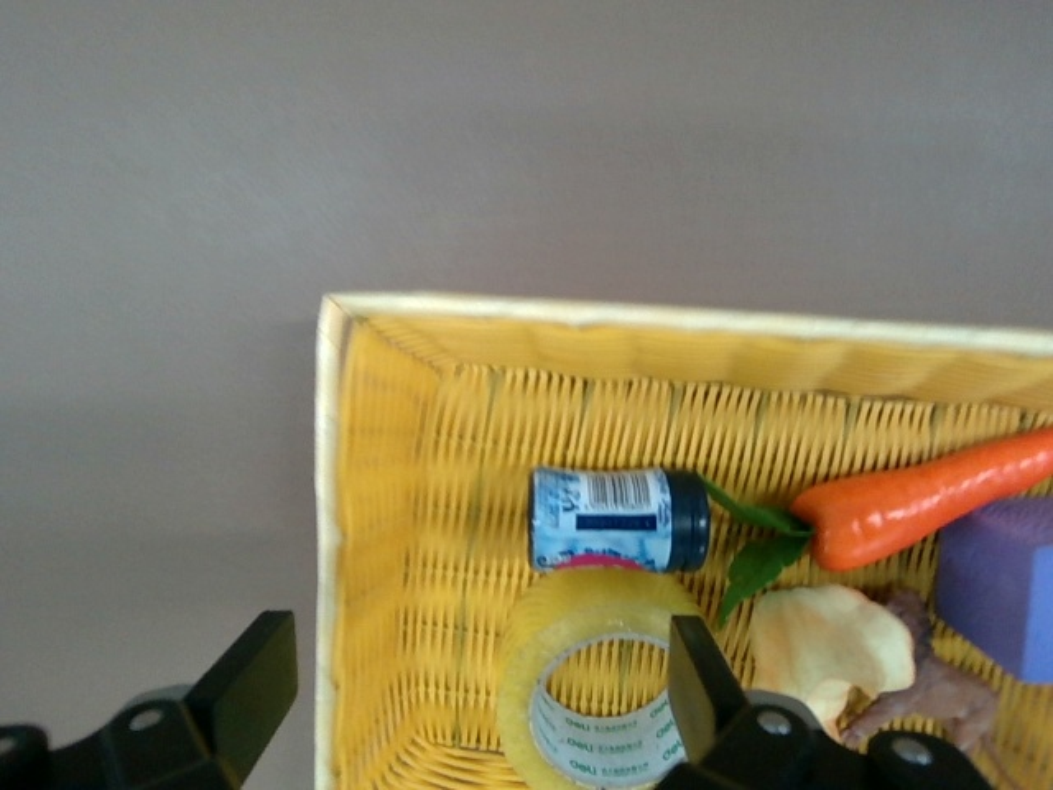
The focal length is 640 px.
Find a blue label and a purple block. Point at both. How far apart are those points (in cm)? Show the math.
Blue label: at (617, 517), depth: about 27.7 cm
Purple block: at (1004, 585), depth: about 27.8 cm
Difference in the image plane: about 17.4 cm
Depth difference = 27.8 - 27.7 = 0.1 cm
Total distance = sqrt(difference in the image plane^2 + depth difference^2) = sqrt(17.4^2 + 0.1^2) = 17.4 cm
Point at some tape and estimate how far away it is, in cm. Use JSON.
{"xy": [552, 650], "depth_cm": 28.3}
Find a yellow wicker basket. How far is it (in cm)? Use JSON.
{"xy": [387, 494], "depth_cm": 29.9}
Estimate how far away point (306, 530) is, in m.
0.33
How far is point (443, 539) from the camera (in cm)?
32.8
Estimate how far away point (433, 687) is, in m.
0.34
